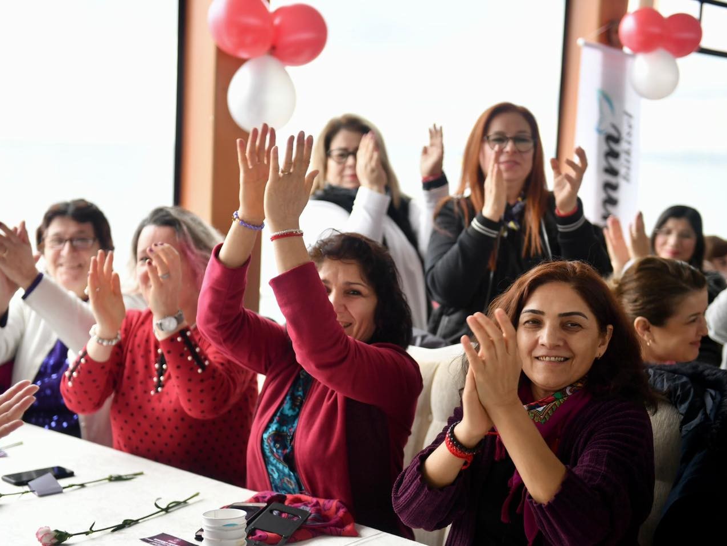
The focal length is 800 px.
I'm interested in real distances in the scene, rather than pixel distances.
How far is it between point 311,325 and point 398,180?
186 centimetres

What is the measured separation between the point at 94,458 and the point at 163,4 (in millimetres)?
2643

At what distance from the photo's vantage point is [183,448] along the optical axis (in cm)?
217

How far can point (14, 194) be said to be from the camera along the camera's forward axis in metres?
3.46

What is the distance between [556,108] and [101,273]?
4.50m

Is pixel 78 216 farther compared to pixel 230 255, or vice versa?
pixel 78 216

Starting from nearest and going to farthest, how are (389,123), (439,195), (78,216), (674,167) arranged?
(78,216) → (439,195) → (389,123) → (674,167)

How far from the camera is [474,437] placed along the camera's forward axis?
4.66 feet

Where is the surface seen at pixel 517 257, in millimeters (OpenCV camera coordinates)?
(550, -56, 2856)

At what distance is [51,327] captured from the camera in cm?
244

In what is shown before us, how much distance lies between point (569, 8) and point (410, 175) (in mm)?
2019

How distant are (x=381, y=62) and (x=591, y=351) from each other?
141 inches

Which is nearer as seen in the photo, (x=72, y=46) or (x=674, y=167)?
(x=72, y=46)

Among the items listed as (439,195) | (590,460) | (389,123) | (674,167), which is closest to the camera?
(590,460)

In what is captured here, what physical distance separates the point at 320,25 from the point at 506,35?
258cm

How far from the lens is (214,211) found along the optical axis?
3907 mm

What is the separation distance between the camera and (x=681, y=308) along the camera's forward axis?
211 cm

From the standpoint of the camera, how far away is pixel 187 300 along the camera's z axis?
2293mm

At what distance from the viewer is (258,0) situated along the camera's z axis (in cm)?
326

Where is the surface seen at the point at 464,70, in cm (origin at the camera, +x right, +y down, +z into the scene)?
(68, -135, 535)

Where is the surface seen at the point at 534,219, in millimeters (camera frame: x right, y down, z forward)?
(616, -194, 2873)

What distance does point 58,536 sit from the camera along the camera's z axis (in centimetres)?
146
